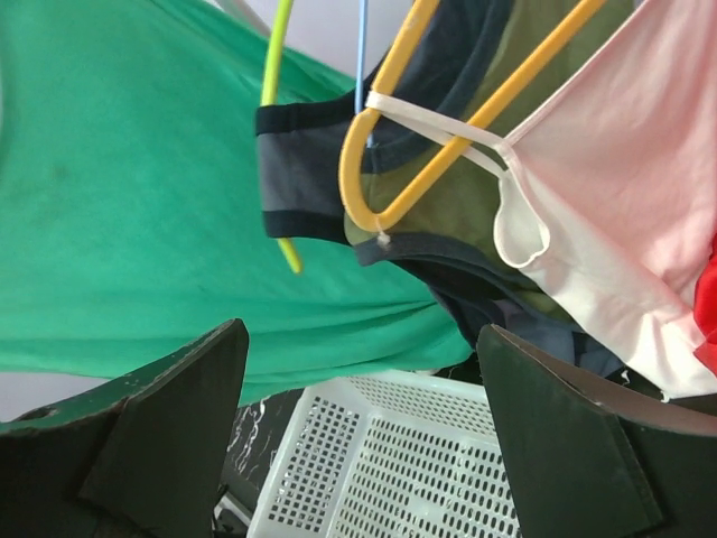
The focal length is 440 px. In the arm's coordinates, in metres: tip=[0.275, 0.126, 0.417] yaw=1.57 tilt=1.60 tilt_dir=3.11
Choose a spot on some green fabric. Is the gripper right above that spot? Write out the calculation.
Green fabric: at (459, 207)
Where the gripper would land: (642, 535)
Gap right in the picture ≈ 0.006 m (measured parallel to the ground, though from here the point appears left of the landing spot)
Gap up in the picture ≈ 0.169 m
Picture right, in the arm's axes = (cos(yaw), sin(yaw)) = (cos(1.57), sin(1.57)) = (0.001, 1.000)
Picture up, in the arm's axes = (-sin(yaw), cos(yaw)) = (-1.000, 0.001)
Move = gap right * picture right + gap up * picture up = 0.006 * (0.001, 1.000) + 0.169 * (-1.000, 0.001) = (-0.169, 0.006) m
Target = tip + move = (0.275, 0.126) + (-0.169, 0.006) = (0.106, 0.132) m
Length of the move = sqrt((-0.169)^2 + 0.006^2) = 0.169 m
Lined up (within 0.02 m)? 0.169 >= 0.02, so no
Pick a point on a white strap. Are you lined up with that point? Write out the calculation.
White strap: at (434, 126)
Where the gripper would land: (642, 535)
Gap right in the picture ≈ 0.029 m (measured parallel to the ground, though from here the point appears left of the landing spot)
Gap up in the picture ≈ 0.153 m
Picture right, in the arm's axes = (cos(yaw), sin(yaw)) = (cos(1.57), sin(1.57)) = (0.001, 1.000)
Picture up, in the arm's axes = (-sin(yaw), cos(yaw)) = (-1.000, 0.001)
Move = gap right * picture right + gap up * picture up = 0.029 * (0.001, 1.000) + 0.153 * (-1.000, 0.001) = (-0.153, 0.029) m
Target = tip + move = (0.275, 0.126) + (-0.153, 0.029) = (0.122, 0.155) m
Length of the move = sqrt((-0.153)^2 + 0.029^2) = 0.156 m
Lined up (within 0.02 m)? 0.156 >= 0.02, so no
